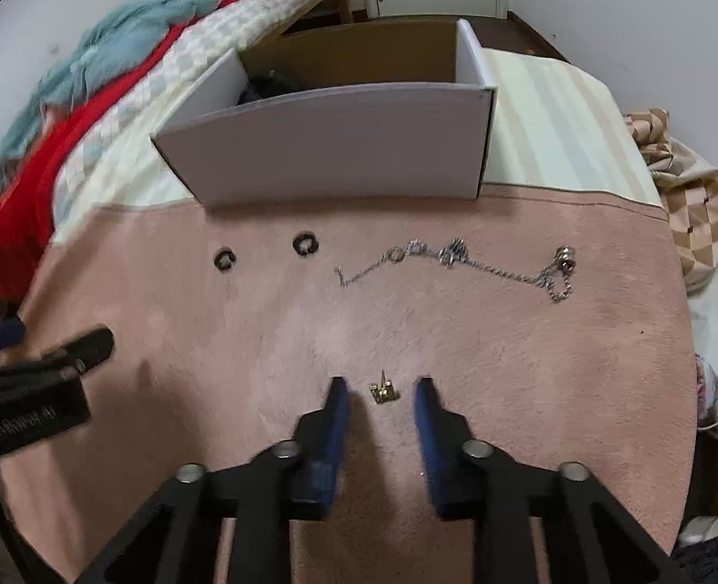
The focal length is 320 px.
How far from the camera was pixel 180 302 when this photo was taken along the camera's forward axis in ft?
0.55

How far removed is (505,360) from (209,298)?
0.496ft

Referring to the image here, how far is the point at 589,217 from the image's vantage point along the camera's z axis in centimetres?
14.8

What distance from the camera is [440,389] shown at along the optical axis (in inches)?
4.86

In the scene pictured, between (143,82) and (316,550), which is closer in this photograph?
(316,550)

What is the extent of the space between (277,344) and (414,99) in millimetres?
124

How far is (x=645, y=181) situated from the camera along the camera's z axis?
0.15 meters

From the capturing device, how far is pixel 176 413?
0.452ft

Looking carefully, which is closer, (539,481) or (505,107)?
(539,481)

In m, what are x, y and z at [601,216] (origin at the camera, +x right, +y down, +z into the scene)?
(0.140, -0.046, 0.147)

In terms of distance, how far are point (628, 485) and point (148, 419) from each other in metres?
0.24

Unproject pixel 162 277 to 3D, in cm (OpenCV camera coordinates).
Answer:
(-12.6, -1.0, 18.0)

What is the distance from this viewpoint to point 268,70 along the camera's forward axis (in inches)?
8.20

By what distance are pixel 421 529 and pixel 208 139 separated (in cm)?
20.6

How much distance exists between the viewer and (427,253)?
154 mm

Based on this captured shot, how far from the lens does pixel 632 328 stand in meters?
0.12

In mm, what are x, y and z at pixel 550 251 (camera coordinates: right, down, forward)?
(96, -21, 142)

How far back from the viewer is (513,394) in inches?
4.59

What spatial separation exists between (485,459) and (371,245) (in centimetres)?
11.6

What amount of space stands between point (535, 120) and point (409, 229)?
0.478ft

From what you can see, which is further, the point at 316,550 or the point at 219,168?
the point at 219,168

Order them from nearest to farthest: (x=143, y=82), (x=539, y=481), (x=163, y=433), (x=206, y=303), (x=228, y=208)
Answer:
(x=539, y=481) < (x=163, y=433) < (x=206, y=303) < (x=228, y=208) < (x=143, y=82)

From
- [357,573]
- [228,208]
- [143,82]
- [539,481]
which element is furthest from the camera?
[143,82]
